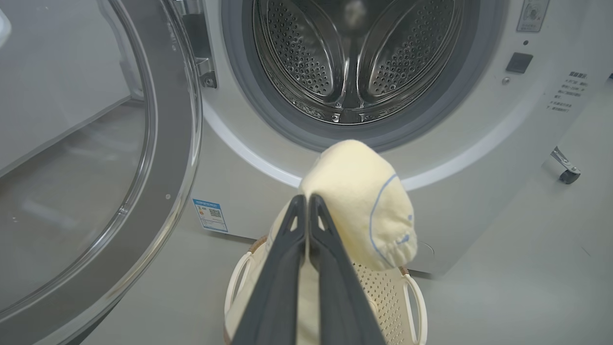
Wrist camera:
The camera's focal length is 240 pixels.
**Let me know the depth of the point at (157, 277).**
0.517 meters

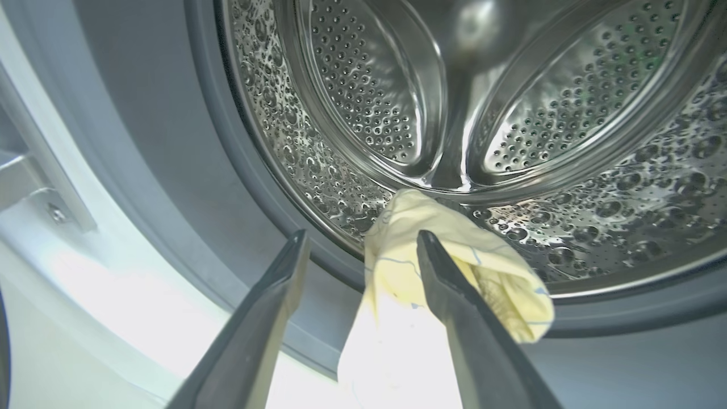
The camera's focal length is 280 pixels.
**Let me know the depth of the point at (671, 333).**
0.143 meters

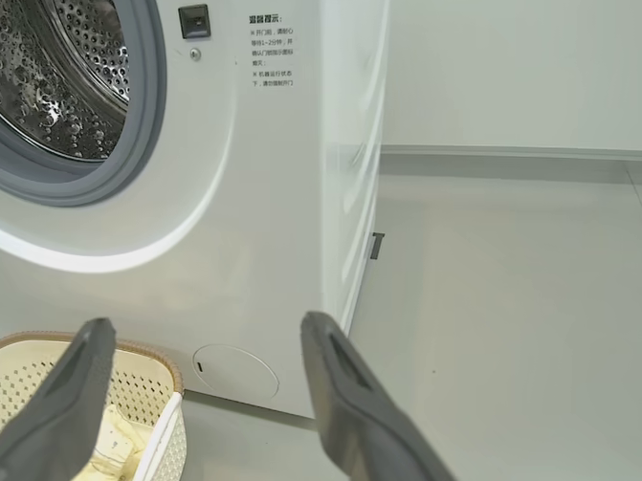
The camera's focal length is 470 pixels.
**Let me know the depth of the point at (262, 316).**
0.476 meters

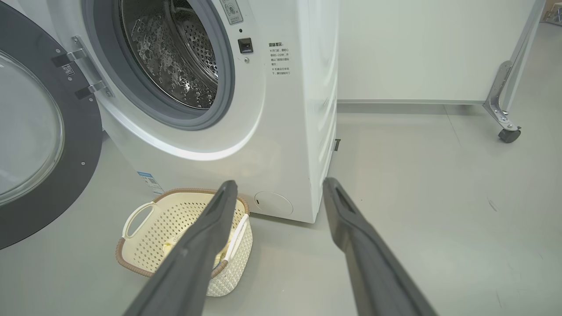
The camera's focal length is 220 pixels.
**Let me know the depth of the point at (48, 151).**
0.417 meters

